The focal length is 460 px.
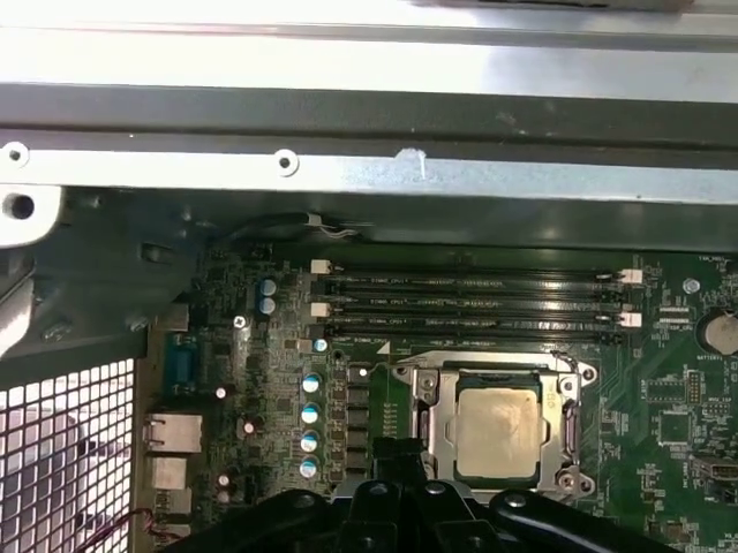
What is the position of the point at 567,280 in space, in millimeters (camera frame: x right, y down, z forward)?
(101, -1, 229)

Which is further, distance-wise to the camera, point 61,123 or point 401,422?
point 401,422

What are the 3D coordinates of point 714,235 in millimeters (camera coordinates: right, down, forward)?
(146, -19, 190)

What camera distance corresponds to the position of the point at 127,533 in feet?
0.63

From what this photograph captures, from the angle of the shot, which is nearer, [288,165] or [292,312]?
[288,165]

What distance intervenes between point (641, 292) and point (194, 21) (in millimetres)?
286

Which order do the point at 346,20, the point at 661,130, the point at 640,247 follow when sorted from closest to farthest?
1. the point at 661,130
2. the point at 640,247
3. the point at 346,20

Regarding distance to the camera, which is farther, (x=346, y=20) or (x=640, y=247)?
(x=346, y=20)

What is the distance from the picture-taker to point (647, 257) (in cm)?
23.1

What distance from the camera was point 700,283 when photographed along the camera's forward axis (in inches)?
9.08

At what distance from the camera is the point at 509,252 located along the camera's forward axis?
0.754ft

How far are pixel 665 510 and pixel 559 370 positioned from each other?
8.9 cm

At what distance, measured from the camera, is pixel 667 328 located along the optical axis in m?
0.23

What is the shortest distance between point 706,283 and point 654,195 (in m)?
0.19

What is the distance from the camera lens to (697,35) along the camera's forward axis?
0.26 metres

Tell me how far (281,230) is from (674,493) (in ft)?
0.77

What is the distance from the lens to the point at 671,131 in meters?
0.08

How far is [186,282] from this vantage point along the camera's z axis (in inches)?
7.21

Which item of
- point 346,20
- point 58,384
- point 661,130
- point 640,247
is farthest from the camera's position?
point 346,20

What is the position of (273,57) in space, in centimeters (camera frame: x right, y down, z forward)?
(-5.3, -12.8, 25.9)

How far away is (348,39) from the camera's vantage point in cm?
26.0

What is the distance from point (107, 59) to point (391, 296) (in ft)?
0.69

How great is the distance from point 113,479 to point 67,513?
28 mm
